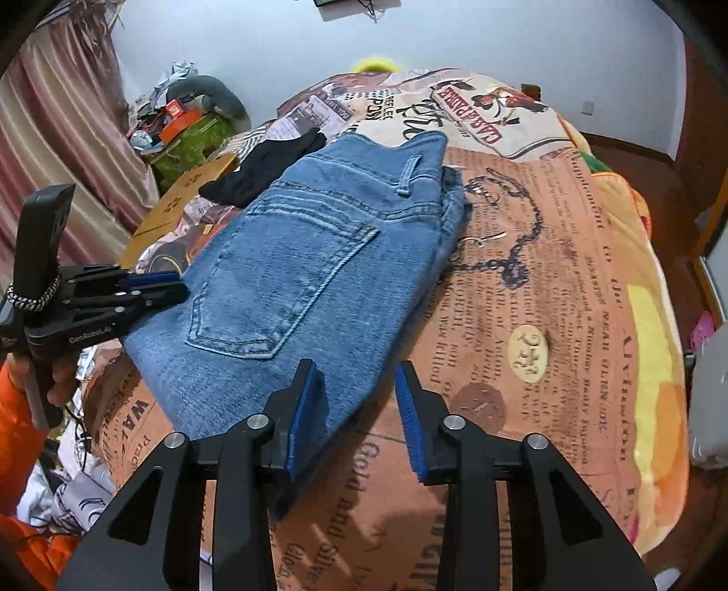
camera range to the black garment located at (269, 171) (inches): 20.0
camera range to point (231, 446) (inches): 2.5
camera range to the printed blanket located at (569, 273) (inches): 8.0
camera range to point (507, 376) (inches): 5.9
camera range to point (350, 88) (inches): 24.0
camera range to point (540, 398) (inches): 5.6
